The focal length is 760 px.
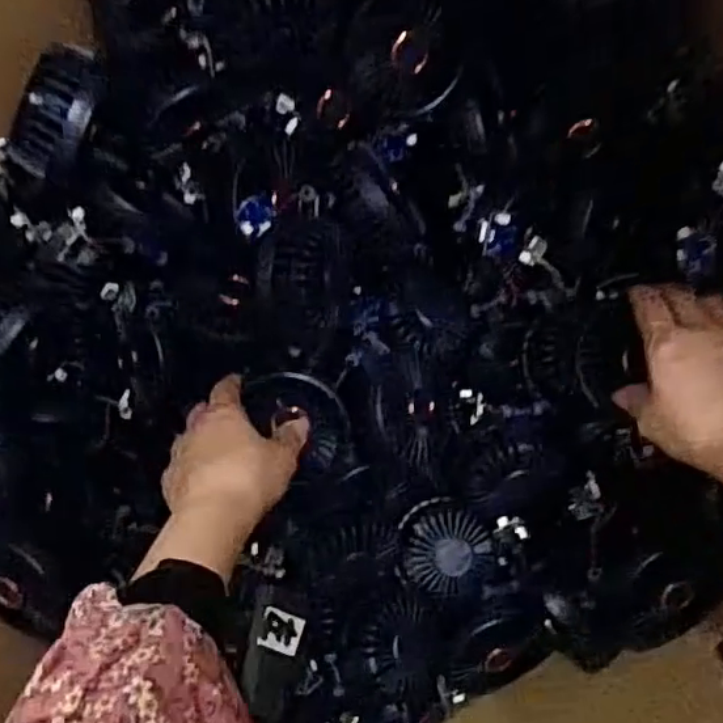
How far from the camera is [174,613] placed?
329 millimetres

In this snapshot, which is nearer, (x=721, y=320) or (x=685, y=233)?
(x=721, y=320)

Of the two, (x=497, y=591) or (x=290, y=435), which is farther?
(x=497, y=591)

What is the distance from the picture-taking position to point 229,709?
315 millimetres

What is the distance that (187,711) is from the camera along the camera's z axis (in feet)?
0.978

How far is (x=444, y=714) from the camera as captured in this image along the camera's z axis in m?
0.592

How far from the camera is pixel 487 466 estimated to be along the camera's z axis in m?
0.584

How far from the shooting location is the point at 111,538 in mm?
535

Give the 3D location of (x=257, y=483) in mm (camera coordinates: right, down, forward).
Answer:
(-59, 70, 430)

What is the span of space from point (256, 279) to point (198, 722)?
384mm

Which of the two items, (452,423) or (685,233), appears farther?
(452,423)

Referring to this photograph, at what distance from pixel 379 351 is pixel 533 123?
7.98 inches

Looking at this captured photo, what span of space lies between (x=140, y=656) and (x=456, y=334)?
15.07 inches

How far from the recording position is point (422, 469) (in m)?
0.593

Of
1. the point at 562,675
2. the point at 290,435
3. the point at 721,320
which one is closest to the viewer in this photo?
the point at 721,320

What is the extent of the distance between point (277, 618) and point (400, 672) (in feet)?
0.816

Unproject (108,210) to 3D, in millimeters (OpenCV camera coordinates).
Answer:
(-183, -108, 574)

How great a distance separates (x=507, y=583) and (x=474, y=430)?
125 millimetres

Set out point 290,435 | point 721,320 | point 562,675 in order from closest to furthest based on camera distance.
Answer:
1. point 721,320
2. point 290,435
3. point 562,675

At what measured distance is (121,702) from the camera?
0.282 meters

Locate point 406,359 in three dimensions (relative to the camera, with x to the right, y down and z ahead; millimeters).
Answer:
(36, 0, 594)

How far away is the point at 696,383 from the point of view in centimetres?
40.4

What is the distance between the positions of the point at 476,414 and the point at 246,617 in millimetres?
274
